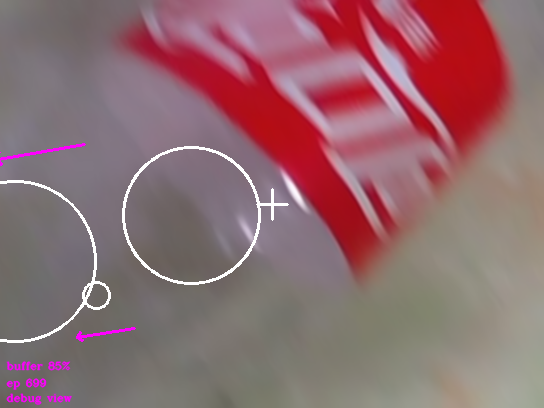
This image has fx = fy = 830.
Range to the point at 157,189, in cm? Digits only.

12.8

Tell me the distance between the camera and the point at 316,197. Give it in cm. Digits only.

12.4

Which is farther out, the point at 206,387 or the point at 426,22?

point at 206,387

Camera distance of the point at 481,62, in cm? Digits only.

13.7

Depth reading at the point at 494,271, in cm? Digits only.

18.9

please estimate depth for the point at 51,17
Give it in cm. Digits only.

18.9

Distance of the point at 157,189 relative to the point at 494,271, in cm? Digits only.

9.3

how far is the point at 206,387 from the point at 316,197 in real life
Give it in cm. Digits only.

6.7

